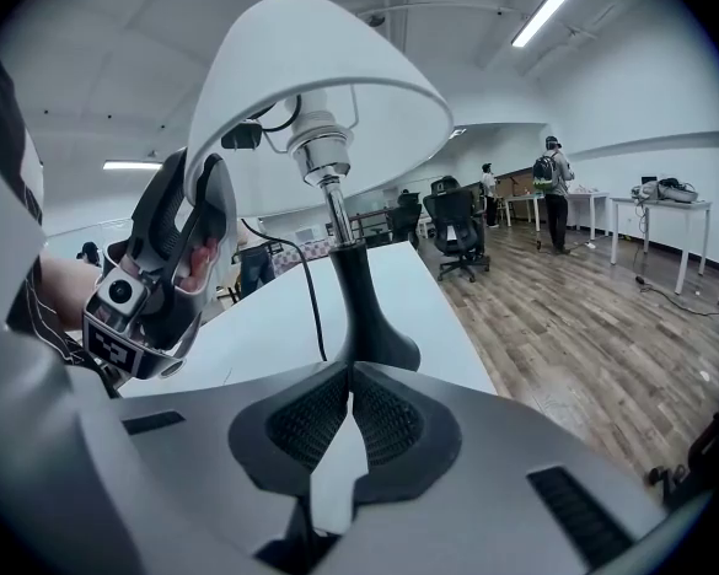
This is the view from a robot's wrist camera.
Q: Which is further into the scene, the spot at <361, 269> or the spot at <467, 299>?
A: the spot at <467, 299>
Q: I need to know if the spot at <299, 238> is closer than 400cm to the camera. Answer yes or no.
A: yes
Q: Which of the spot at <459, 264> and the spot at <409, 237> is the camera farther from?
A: the spot at <409, 237>
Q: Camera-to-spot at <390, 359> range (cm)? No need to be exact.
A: 19cm
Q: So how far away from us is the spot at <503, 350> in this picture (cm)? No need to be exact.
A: 96cm
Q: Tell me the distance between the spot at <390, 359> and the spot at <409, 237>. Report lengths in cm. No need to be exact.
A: 249cm
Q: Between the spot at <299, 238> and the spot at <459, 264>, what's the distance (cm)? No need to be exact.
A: 218cm
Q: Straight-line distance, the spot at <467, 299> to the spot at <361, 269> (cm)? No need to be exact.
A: 173cm
